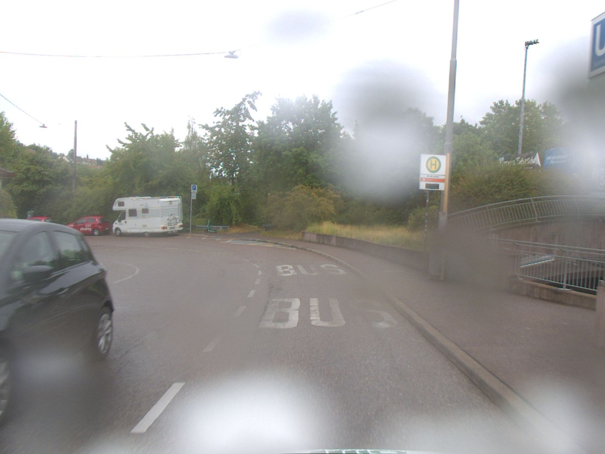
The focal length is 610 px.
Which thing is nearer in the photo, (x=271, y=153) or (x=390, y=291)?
(x=390, y=291)

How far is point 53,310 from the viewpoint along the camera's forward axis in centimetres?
567

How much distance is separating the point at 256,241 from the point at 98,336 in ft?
107

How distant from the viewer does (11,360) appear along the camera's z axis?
15.8 ft

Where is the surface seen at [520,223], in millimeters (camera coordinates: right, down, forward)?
(7045, -104, 19431)

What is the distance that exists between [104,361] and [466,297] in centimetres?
797

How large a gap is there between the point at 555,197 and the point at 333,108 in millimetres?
28804

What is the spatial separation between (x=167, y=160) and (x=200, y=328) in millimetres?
45762

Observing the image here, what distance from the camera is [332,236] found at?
111ft

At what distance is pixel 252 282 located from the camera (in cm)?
1699

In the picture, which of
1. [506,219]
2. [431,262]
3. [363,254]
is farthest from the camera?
[363,254]

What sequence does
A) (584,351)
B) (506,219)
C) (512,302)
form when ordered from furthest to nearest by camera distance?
(506,219) > (512,302) > (584,351)

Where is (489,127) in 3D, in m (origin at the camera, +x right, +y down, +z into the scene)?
(20.23, -10.28, 65.38)

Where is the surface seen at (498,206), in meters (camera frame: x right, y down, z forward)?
(6.52, -0.66, 20.03)

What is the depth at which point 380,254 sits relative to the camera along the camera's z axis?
25.3 metres

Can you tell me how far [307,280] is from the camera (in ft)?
58.0

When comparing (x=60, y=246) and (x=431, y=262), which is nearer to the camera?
(x=60, y=246)

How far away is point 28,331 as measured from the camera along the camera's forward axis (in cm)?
532

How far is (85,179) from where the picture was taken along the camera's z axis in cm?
5980

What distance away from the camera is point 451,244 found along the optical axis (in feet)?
60.4

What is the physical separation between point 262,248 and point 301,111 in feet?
52.4

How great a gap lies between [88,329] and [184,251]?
28.0 metres

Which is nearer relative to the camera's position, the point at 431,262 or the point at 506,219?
the point at 431,262
